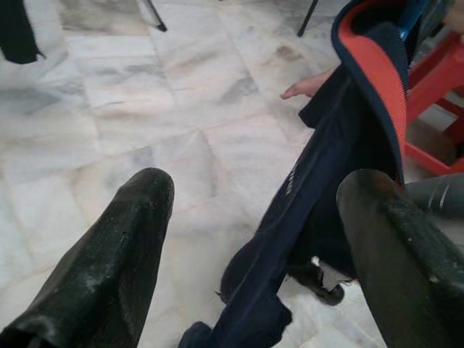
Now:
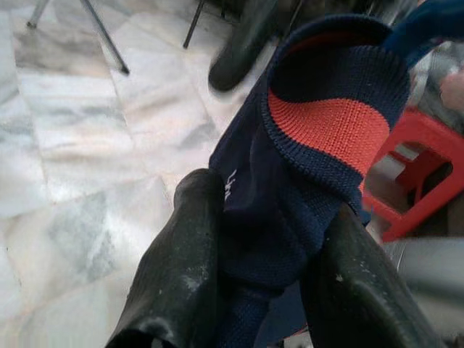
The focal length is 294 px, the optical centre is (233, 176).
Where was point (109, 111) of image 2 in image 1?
[151, 69]
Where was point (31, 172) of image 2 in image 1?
[86, 129]
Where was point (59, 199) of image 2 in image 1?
[112, 152]
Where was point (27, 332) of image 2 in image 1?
hidden
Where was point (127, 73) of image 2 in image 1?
[164, 30]
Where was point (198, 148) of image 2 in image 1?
[237, 102]
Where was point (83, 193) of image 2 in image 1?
[133, 147]
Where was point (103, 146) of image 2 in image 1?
[147, 103]
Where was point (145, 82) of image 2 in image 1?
[182, 38]
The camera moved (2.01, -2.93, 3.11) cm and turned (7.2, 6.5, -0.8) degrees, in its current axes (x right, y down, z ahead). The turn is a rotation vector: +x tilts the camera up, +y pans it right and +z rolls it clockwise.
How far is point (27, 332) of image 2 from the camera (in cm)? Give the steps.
Match in image 1: hidden, so can't triangulate
Depth by eye ≈ 61.8 cm
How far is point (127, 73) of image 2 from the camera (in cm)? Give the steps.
Match in image 1: (164, 30)
Lens distortion: small
With the camera's turn undone = (164, 30) rotated by (-7.2, -6.5, 0.8) degrees = (134, 69)
Disparity in x = 134 − 127 = 7 px, too small to triangulate
Depth by eye ≈ 113.9 cm
